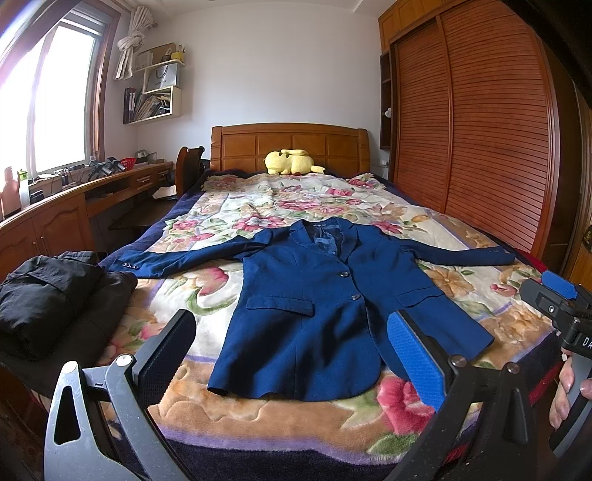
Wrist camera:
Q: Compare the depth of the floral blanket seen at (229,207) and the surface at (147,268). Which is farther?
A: floral blanket seen at (229,207)
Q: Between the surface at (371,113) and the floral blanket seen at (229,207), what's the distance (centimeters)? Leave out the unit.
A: 167.3
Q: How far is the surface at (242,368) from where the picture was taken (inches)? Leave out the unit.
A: 10.7
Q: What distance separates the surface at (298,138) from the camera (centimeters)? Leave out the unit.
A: 182.4
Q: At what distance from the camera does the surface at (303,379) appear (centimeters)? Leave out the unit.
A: 26.4
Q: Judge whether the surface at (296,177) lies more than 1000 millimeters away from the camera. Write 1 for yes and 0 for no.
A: 1
